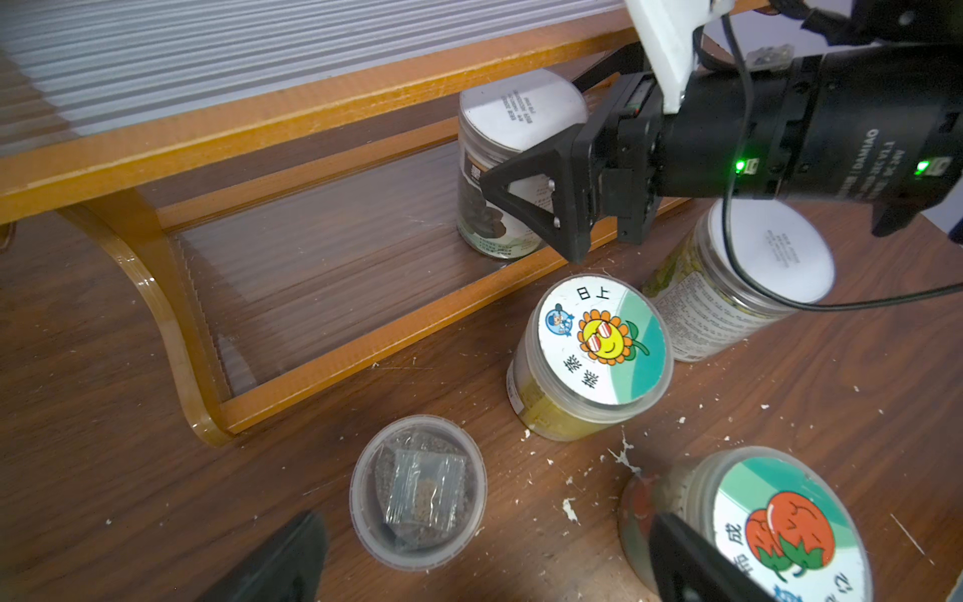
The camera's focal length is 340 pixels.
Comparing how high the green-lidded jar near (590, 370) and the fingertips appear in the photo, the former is higher.
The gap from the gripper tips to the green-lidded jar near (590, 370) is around 11.3 cm.
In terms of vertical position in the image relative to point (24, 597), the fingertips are further up.
